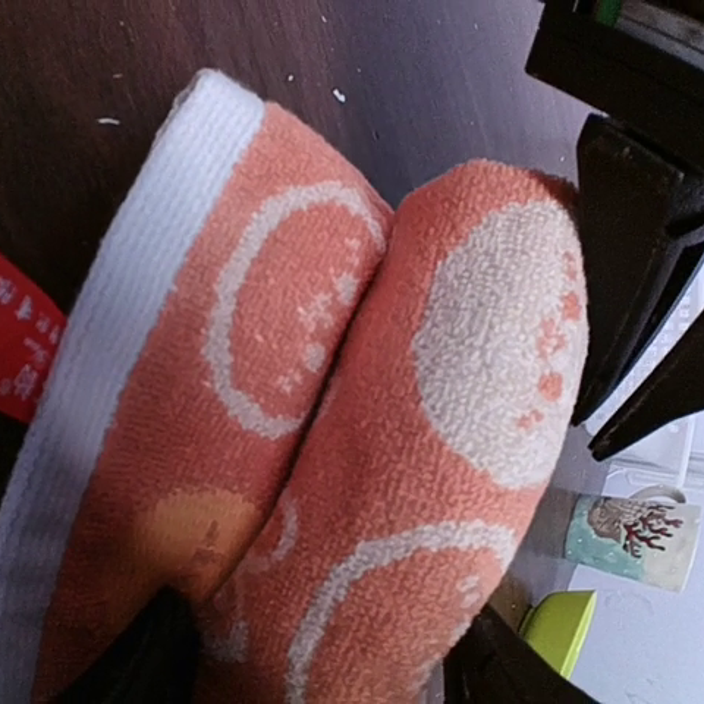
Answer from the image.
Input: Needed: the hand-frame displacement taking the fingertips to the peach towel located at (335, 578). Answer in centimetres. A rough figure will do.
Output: I'd say 0 centimetres right, 3 centimetres up and 1 centimetre back.
